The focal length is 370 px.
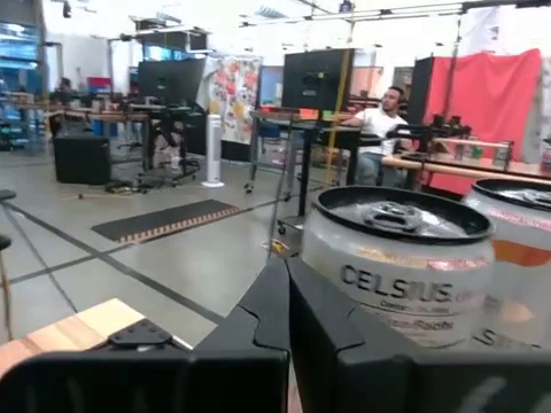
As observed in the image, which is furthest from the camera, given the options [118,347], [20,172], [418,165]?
[20,172]

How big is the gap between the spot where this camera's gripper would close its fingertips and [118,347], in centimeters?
43.1

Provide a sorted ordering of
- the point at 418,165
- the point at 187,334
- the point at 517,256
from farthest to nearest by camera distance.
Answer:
the point at 418,165 > the point at 187,334 > the point at 517,256

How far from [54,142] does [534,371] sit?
481.0 centimetres

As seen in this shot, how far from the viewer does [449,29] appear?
163.56 inches

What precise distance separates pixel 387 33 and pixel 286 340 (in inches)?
199.02

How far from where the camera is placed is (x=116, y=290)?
7.063 ft

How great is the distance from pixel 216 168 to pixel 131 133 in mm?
1720

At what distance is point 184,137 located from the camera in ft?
15.00

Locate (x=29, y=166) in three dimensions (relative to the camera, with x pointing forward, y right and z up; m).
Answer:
(4.814, -3.336, 0.537)

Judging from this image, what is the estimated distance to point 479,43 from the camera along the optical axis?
378.6cm

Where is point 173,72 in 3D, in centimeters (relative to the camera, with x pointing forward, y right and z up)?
(415.6, -115.8, 151.6)

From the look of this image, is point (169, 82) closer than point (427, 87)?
No

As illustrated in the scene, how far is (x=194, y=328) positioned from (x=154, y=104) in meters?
3.11

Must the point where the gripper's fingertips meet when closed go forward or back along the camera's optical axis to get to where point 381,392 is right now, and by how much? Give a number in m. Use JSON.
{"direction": "back", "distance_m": 0.063}

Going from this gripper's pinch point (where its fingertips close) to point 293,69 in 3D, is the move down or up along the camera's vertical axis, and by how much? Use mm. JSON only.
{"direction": "up", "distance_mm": 1065}

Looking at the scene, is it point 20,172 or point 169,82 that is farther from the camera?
point 20,172

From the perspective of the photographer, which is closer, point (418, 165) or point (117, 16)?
point (418, 165)

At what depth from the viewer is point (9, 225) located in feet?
9.61

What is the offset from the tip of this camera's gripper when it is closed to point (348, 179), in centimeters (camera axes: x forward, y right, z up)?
(275.8, 54.4, 22.4)

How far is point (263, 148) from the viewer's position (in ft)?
16.19

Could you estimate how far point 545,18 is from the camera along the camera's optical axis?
3.52 metres

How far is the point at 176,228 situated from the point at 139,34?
3.32 metres

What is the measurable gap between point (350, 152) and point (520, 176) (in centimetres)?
107.1

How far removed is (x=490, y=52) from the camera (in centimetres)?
359.9

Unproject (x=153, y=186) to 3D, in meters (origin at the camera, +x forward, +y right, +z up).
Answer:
(4.284, -1.439, 0.235)

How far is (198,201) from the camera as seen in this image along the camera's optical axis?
3973 millimetres
